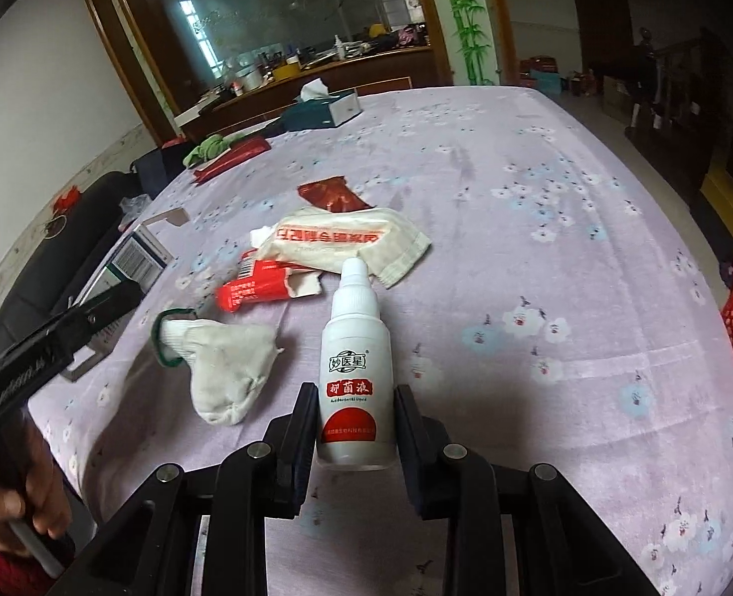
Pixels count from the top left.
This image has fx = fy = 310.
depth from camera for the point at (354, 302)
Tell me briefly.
Estimated at 13.4 cm.

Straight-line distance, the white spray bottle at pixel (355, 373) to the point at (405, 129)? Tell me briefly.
43.2 cm or so.

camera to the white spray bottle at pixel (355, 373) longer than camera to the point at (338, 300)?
Nope

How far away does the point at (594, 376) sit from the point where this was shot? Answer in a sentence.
I'd estimate 13.2 cm.

